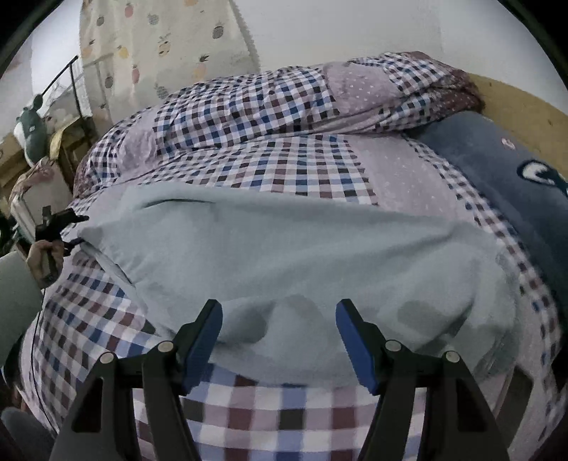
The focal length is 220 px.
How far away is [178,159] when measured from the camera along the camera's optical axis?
0.704 m

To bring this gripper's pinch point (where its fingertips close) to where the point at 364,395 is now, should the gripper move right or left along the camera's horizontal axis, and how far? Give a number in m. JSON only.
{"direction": "right", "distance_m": 0.086}

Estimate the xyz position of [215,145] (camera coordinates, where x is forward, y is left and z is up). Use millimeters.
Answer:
(706, 234, 363)

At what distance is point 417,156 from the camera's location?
0.560 m

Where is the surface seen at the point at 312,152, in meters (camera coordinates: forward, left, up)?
(0.597, -0.092, 0.276)

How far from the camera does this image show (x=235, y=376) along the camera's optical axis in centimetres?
21.0

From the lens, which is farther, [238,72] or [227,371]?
[238,72]

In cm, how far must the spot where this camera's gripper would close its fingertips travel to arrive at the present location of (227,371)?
14.8

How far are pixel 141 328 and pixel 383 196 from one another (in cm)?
49.9

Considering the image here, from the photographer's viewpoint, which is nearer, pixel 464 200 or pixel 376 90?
pixel 464 200

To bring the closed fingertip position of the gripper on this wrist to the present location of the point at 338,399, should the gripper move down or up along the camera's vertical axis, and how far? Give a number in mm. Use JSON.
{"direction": "down", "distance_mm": 120}

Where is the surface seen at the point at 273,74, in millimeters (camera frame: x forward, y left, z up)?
(668, 27, 677)

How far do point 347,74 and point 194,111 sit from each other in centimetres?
56.1

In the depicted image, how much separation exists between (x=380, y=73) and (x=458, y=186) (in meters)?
0.474

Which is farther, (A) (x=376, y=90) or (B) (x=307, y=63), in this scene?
(B) (x=307, y=63)

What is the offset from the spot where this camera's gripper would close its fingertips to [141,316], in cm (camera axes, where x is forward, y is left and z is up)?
(14.6, 21.3, -7.0)

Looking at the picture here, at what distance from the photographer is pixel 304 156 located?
0.576 meters

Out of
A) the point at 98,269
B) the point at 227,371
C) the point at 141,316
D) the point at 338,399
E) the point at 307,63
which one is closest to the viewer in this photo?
the point at 338,399

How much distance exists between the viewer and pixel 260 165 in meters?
0.547

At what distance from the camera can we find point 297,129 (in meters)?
0.664

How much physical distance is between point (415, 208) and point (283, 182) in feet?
0.967

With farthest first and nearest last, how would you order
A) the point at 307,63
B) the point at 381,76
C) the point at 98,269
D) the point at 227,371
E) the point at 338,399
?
1. the point at 307,63
2. the point at 381,76
3. the point at 98,269
4. the point at 227,371
5. the point at 338,399

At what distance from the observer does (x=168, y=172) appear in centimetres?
64.4

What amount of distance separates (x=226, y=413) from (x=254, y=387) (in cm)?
4.4

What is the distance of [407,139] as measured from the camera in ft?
2.221

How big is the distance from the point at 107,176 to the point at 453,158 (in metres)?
1.367

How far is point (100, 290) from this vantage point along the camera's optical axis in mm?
317
